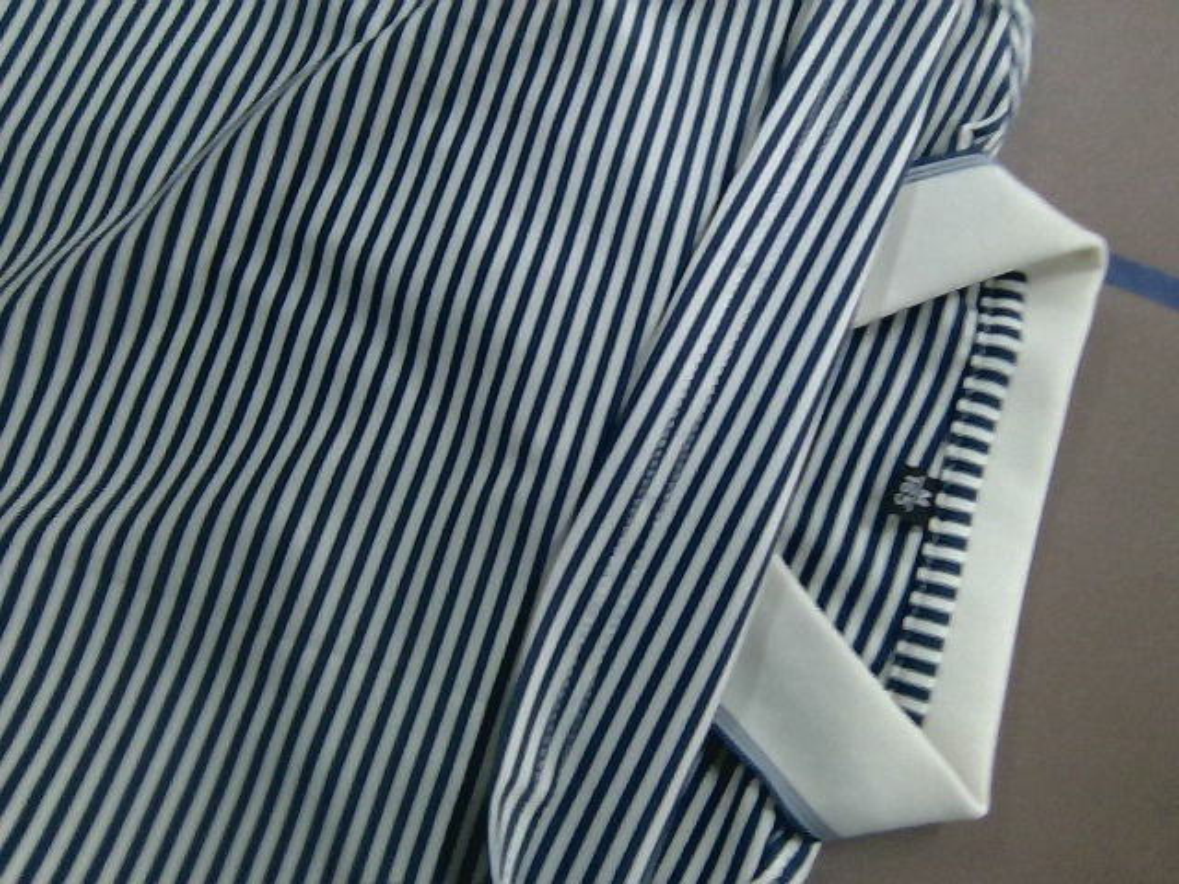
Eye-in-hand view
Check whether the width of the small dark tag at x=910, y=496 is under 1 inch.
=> yes
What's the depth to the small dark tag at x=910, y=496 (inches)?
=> 8.8 inches
